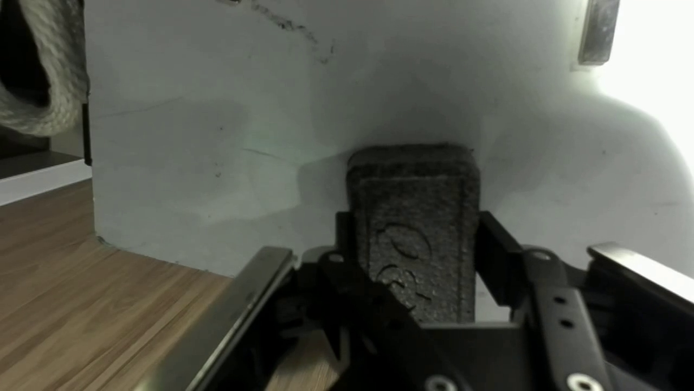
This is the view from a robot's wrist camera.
Estimate how far from the lens the dark gray whiteboard eraser at (418, 197) is. Measure in inches. Return JSON. -> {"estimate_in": 5.7}
dist the spot at pixel (353, 265) to the dark gray whiteboard eraser at (418, 197)? Measure in inches. Return JSON. -> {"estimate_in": 1.6}
Find the depth of the spot at pixel (353, 265). Measure in inches. Return JSON. -> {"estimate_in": 4.7}
What is the distance between the camera and the spot at pixel (581, 99)? Measure in inches. Return JSON. -> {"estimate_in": 6.0}
Find the distance between the spot at pixel (646, 100) and the camera. Measure in inches. Return JSON. -> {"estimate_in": 5.8}
